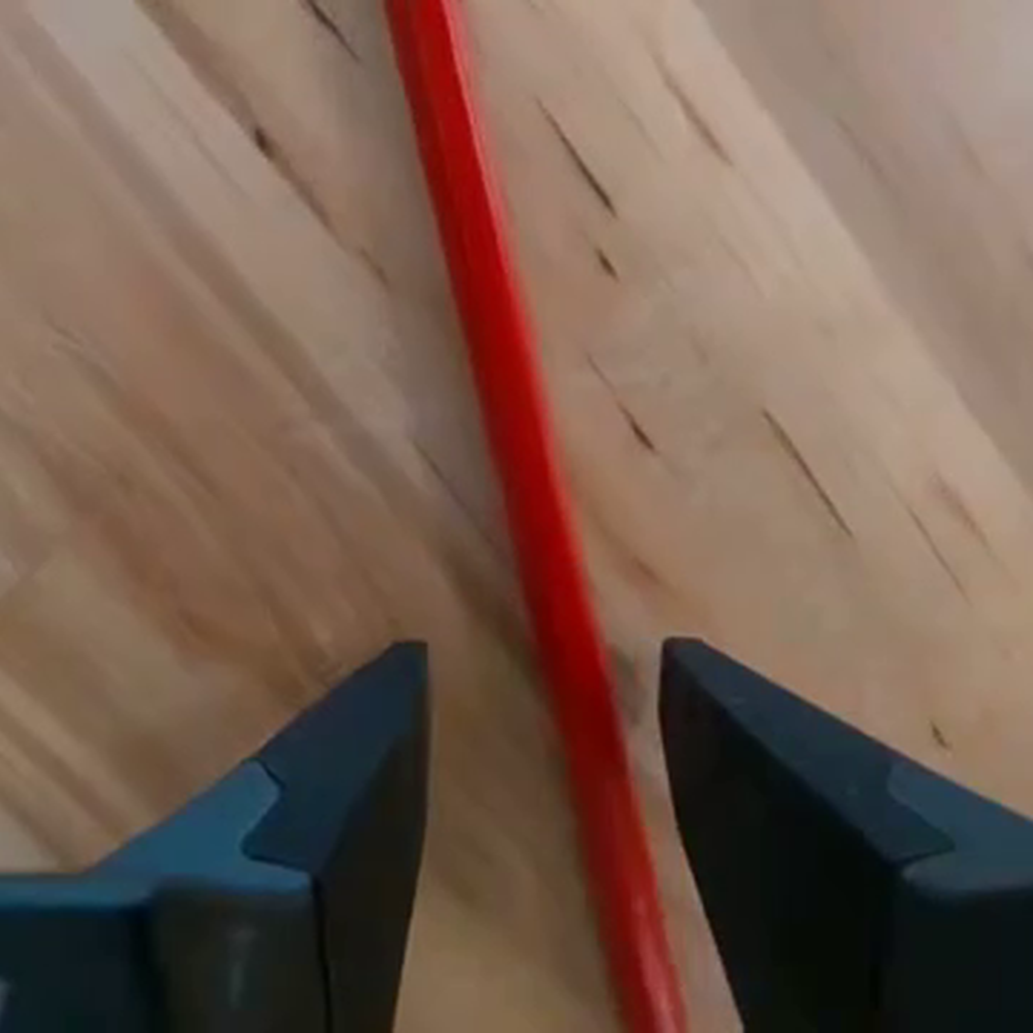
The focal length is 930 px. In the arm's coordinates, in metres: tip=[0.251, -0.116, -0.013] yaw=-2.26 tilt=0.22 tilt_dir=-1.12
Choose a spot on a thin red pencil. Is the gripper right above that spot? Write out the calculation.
Thin red pencil: pixel (423, 55)
Where the gripper would land: (557, 677)
Gap right in the picture ≈ -0.016 m
Gap up in the picture ≈ 0.068 m
Picture right, in the arm's axes = (cos(yaw), sin(yaw)) = (cos(-2.26), sin(-2.26)) = (-0.636, -0.772)
Picture up, in the arm's axes = (-sin(yaw), cos(yaw)) = (0.772, -0.636)
Move = gap right × picture right + gap up × picture up = -0.016 × (-0.636, -0.772) + 0.068 × (0.772, -0.636) = (0.063, -0.031) m
Goal = tip + move = (0.251, -0.116) + (0.063, -0.031) = (0.314, -0.147) m
Distance to move = √(0.063² + (-0.031)²) = 0.070 m
Lined up (within 0.02 m)? 0.070 ≥ 0.02, so no
